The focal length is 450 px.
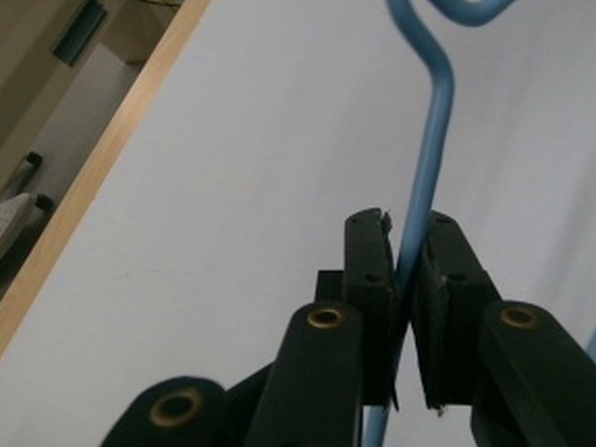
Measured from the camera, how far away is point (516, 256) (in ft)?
0.636

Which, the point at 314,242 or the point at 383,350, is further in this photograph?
the point at 314,242

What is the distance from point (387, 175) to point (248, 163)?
0.113m

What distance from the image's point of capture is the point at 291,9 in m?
0.381

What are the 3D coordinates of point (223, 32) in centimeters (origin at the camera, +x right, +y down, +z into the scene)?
(-6.8, -17.7, 42.5)

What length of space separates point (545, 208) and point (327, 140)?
0.468 feet

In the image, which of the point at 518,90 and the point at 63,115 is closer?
the point at 518,90

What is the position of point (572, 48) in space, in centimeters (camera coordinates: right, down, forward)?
(14.5, -9.3, 22.1)

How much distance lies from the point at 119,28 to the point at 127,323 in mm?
1733

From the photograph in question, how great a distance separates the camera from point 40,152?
2025 millimetres

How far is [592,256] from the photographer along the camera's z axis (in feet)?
0.576

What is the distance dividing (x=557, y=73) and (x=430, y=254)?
0.640 feet

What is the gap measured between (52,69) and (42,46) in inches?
2.41

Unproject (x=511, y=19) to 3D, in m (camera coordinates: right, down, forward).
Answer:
(0.126, -0.120, 0.251)

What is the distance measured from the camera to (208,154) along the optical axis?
0.354 m

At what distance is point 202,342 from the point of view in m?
0.276

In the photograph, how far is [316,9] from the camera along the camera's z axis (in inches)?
14.22

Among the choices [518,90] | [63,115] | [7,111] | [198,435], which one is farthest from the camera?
[63,115]

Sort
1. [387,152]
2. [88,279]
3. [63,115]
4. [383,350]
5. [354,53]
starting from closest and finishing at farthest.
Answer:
1. [383,350]
2. [387,152]
3. [354,53]
4. [88,279]
5. [63,115]

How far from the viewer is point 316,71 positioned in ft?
1.076

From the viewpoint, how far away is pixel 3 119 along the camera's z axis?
4.188 ft

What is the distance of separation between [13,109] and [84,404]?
1.229 metres

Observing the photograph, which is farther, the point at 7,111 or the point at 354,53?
the point at 7,111
